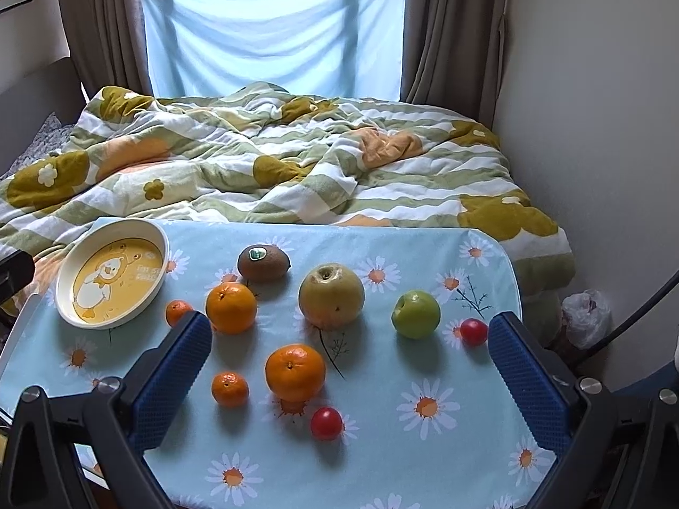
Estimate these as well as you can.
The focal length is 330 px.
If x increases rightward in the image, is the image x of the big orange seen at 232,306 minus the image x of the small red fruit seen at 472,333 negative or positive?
Negative
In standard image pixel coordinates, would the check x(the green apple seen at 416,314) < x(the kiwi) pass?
No
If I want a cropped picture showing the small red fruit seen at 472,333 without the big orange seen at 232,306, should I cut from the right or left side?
Left
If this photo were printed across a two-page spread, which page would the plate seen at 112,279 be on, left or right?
Left
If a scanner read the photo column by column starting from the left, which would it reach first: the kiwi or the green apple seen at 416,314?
The kiwi
